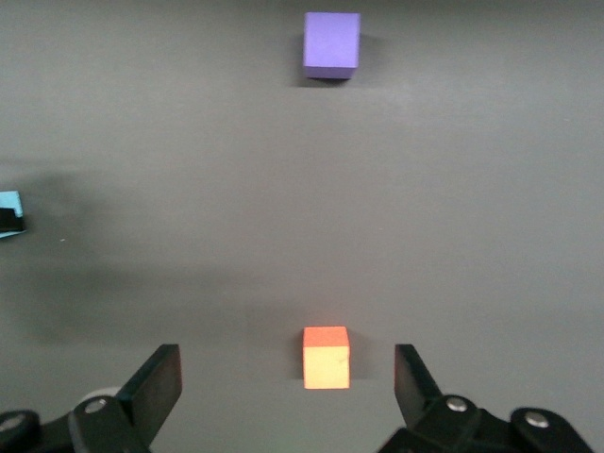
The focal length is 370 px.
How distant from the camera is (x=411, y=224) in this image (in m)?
0.519

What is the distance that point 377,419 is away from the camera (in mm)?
573

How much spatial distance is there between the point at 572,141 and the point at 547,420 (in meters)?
0.530

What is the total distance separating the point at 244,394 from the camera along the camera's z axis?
0.570 metres

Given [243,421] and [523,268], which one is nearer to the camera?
[523,268]

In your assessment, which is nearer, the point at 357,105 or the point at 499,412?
the point at 357,105

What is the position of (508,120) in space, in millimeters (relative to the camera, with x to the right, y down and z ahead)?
(276, -146, 491)

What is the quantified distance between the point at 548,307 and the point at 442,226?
205 mm

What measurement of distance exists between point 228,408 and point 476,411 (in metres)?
0.555

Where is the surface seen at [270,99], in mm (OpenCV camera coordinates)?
(-46, -174, 493)

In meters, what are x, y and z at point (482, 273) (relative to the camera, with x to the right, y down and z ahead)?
(0.259, 0.066, 0.529)

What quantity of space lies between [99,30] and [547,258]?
697 mm

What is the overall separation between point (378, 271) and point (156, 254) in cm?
32.6

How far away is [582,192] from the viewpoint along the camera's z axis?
506mm

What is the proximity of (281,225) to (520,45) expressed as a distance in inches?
15.62

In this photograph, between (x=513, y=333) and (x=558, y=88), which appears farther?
(x=513, y=333)

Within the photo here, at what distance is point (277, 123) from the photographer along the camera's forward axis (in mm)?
498

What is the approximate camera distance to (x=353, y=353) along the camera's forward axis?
55.5 centimetres

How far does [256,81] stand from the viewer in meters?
0.489

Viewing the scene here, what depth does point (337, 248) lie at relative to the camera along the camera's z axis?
52.7 centimetres

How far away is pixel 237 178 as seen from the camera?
1.681ft
